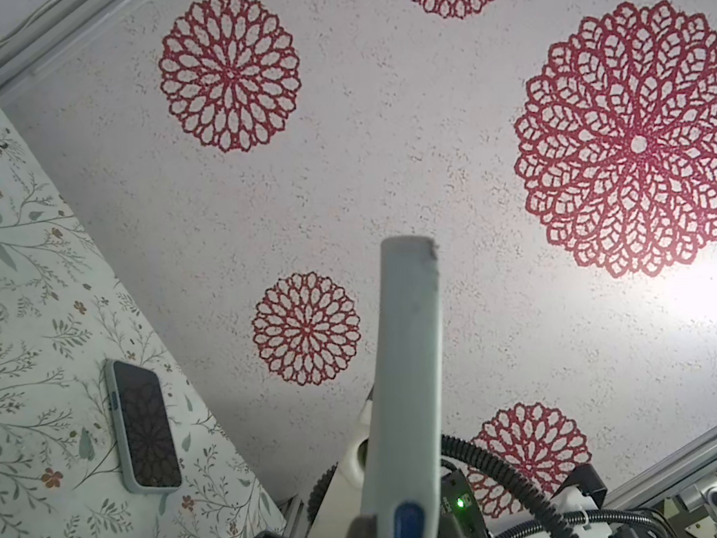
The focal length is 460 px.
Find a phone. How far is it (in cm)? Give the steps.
Position in the image: (150, 463)
Endpoints: (131, 364), (154, 492)
Size in pixels = √((154 - 131)² + (492 - 364)²) = 130 px
Actual size ≈ 14.2 cm
Depth = focal length × actual size / size in pixels = 460 × 14.2 / 130 = 50.2 cm
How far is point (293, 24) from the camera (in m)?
0.66
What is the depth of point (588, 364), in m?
0.75
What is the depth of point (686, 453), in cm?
76.2
